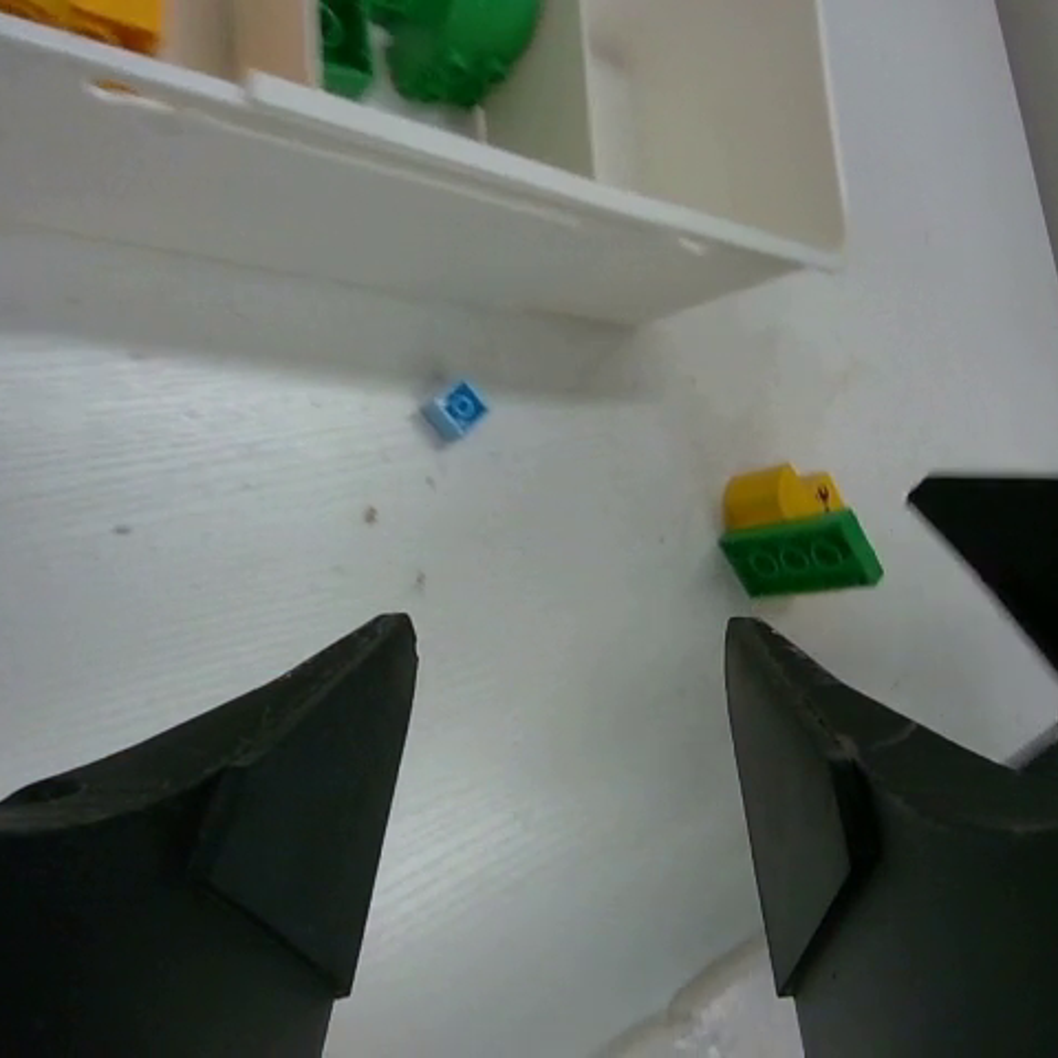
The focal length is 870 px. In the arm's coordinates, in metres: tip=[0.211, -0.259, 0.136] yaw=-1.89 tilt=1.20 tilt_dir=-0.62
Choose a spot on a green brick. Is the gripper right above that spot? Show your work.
Green brick: pixel (823, 552)
Spot straight below the gripper: (315, 673)
Gap right in the picture ≈ 0.182 m
Gap up in the picture ≈ 0.052 m
Picture right, in the arm's axes = (cos(yaw), sin(yaw)) = (cos(-1.89), sin(-1.89)) = (-0.314, -0.949)
Picture up, in the arm's axes = (-sin(yaw), cos(yaw)) = (0.949, -0.314)
Move = gap right · picture right + gap up · picture up = 0.182 · (-0.314, -0.949) + 0.052 · (0.949, -0.314) = (-0.008, -0.189) m
New position = tip + move = (0.211, -0.259) + (-0.008, -0.189) = (0.203, -0.448) m
Length of the move = √((-0.008)² + (-0.189)²) = 0.189 m
Lined up (within 0.02 m)? 0.189 ≥ 0.02, so no
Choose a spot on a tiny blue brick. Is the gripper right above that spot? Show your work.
Tiny blue brick: pixel (457, 408)
Spot straight below the gripper: (315, 673)
Gap right in the picture ≈ 0.037 m
Gap up in the picture ≈ 0.087 m
Picture right, in the arm's axes = (cos(yaw), sin(yaw)) = (cos(-1.89), sin(-1.89)) = (-0.314, -0.949)
Picture up, in the arm's axes = (-sin(yaw), cos(yaw)) = (0.949, -0.314)
Move = gap right · picture right + gap up · picture up = 0.037 · (-0.314, -0.949) + 0.087 · (0.949, -0.314) = (0.071, -0.062) m
New position = tip + move = (0.211, -0.259) + (0.071, -0.062) = (0.282, -0.321) m
Length of the move = √(0.071² + (-0.062)²) = 0.094 m
Lined up (within 0.02 m)? 0.094 ≥ 0.02, so no
